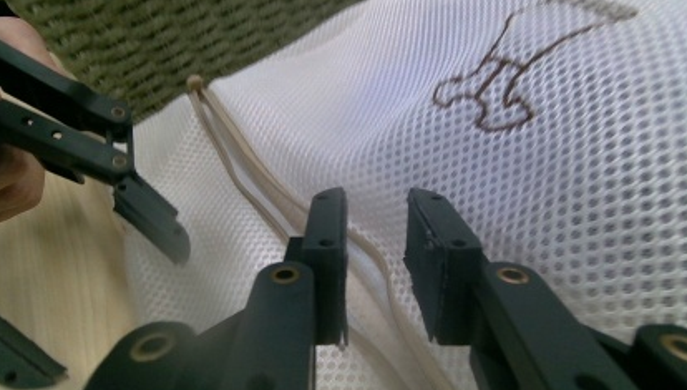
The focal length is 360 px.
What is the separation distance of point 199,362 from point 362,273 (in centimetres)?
10.2

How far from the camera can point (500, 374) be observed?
0.209ft

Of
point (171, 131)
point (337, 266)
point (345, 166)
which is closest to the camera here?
point (337, 266)

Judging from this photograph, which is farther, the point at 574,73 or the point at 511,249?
the point at 574,73

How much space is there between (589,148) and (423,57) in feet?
0.392

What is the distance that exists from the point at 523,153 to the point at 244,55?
0.239 meters

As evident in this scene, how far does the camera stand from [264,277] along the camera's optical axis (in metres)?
0.069

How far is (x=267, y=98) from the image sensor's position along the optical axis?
0.235 metres

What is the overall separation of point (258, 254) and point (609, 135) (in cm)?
14.7

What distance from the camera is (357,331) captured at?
14.0cm

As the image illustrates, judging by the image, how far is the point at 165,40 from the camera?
0.259 meters

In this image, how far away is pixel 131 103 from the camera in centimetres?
26.7

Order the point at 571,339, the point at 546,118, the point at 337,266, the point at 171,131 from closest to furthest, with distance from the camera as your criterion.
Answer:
the point at 571,339
the point at 337,266
the point at 546,118
the point at 171,131

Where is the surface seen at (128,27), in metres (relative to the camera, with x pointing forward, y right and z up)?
(0.243, -0.146, 0.114)

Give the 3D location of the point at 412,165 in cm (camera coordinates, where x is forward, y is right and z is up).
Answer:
(15.8, 3.0, 1.3)

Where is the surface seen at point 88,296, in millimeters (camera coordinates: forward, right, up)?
(186, -132, -53)

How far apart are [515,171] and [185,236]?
0.141m

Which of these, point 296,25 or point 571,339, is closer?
point 571,339

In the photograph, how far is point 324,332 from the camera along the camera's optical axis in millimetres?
75

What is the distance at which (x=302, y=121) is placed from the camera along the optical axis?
0.695 feet

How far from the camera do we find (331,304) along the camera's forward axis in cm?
7.5

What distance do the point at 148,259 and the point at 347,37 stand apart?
0.204 metres

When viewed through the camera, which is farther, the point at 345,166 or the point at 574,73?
the point at 345,166
